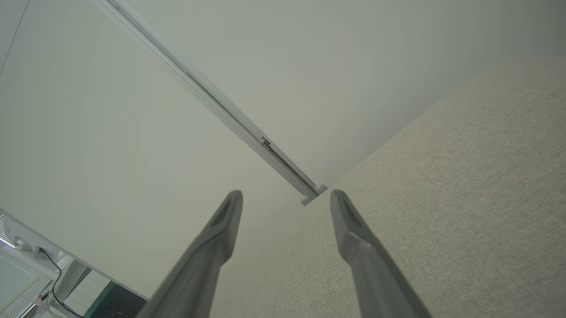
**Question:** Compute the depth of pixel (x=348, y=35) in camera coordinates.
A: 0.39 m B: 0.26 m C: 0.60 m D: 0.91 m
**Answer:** C

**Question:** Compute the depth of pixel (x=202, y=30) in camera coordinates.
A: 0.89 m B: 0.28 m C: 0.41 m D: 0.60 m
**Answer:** D

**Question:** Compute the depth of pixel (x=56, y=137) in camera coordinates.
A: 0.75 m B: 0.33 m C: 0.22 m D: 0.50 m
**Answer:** A

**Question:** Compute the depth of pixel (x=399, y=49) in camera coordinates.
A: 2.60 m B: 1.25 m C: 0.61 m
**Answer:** C

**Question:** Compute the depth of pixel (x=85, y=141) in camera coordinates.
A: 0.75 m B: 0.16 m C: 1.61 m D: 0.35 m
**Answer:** A

